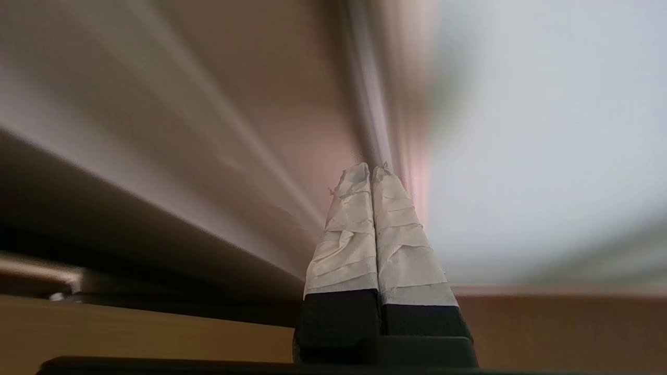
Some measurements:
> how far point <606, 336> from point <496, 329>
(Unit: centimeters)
About 18.8 cm apart.
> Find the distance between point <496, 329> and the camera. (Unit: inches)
Point <496, 329> sits about 26.7 in away.
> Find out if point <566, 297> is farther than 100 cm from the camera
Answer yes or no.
No
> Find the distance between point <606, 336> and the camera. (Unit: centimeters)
Its depth is about 62.9 cm.
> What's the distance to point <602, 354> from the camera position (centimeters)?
I'd estimate 62.0 cm.
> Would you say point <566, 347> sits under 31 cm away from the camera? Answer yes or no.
No
